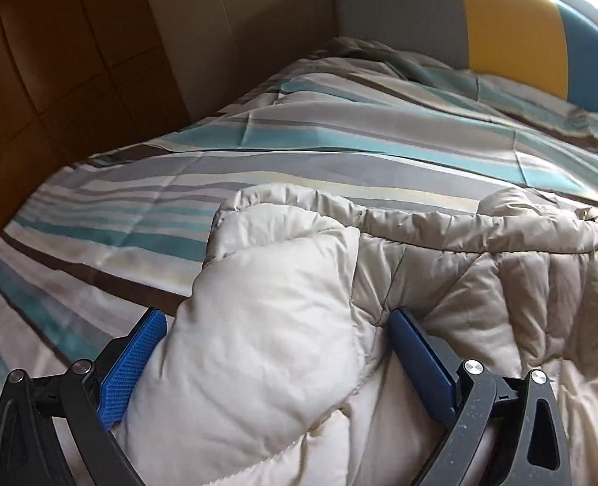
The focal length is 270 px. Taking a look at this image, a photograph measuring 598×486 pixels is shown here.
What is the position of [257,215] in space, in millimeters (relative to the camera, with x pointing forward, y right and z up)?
(118, -18, 12)

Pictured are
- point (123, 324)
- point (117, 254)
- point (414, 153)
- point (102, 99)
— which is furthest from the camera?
point (102, 99)

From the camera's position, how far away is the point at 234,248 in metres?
0.107

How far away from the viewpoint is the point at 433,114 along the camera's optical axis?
351 millimetres

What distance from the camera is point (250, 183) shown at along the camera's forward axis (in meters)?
0.249

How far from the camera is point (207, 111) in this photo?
1328 millimetres

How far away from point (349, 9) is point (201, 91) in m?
0.970

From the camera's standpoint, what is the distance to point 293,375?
0.079 m

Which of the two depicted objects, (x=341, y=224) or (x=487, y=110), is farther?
(x=487, y=110)

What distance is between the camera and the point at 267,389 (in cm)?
7.4

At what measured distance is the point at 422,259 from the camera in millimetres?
110

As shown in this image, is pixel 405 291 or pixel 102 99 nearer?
pixel 405 291

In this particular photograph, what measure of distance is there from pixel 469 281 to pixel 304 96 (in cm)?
42.3

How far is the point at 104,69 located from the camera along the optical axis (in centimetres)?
76.5

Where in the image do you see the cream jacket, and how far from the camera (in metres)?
(278, 337), 0.083 metres

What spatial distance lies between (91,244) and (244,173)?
7.49 inches

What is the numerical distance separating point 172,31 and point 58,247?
51.92 inches

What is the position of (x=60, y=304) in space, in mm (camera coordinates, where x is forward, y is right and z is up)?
(190, -236, -65)
